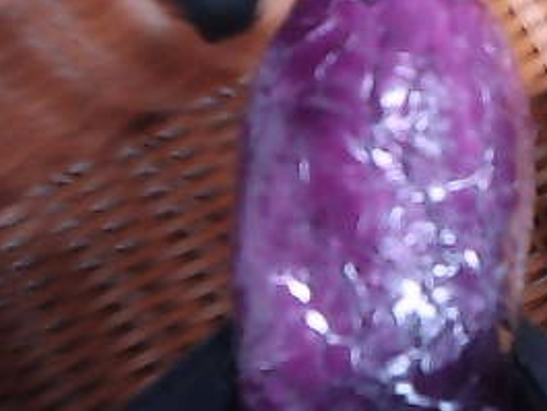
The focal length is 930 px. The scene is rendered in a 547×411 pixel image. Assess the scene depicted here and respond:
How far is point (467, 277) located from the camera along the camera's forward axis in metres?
0.103

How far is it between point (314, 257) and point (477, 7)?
3.8 centimetres

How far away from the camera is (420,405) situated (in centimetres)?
10.3

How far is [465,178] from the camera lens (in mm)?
102

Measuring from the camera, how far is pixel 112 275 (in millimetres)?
234

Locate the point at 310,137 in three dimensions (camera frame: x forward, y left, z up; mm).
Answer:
(102, -4, 7)

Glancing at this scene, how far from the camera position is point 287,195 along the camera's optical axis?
104 mm

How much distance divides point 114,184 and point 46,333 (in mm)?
39

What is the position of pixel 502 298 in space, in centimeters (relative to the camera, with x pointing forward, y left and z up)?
(10.7, -2.6, -1.1)

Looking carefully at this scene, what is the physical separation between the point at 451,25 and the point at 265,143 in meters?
0.025

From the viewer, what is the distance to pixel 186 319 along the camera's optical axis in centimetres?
23.0

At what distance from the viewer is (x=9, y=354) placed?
0.782ft

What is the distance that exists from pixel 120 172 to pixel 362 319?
0.145 metres

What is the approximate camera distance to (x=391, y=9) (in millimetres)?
105

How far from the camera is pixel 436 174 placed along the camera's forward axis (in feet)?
0.332

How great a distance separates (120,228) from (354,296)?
0.142m

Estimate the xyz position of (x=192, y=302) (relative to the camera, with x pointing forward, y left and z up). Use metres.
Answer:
(0.229, 0.019, -0.023)
